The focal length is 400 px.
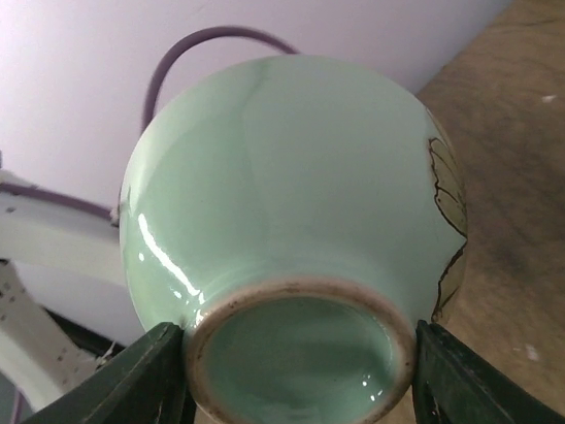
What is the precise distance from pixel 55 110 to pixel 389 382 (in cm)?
68.1

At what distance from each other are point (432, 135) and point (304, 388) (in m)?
0.07

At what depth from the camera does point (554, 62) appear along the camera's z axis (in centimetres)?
37.7

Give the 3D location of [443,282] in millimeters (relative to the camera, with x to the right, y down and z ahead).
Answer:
(40, 17, 99)

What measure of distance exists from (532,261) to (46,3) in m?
0.65

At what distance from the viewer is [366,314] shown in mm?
84

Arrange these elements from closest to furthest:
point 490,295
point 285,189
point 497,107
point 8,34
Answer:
point 285,189 → point 490,295 → point 497,107 → point 8,34

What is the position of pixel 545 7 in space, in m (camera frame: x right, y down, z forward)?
(0.300, -0.232, 0.439)

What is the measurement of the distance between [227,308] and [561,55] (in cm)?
44.3

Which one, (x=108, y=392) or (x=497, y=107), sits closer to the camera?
(x=108, y=392)

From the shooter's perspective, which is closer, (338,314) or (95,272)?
(338,314)

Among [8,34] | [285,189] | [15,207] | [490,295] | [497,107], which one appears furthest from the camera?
[8,34]

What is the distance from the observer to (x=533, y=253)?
0.923 ft

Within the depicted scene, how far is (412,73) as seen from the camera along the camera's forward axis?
61.4 cm

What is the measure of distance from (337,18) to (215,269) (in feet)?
1.88

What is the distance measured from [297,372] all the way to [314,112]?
63 millimetres

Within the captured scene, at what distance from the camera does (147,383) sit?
0.07 m

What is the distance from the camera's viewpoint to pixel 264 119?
0.322 feet

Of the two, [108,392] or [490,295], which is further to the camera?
[490,295]

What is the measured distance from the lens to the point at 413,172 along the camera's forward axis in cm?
9.8

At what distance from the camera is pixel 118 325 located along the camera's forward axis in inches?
34.39

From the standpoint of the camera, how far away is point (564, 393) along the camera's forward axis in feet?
0.72

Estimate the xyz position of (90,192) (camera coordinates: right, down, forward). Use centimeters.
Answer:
(-32.9, -3.4, 69.4)
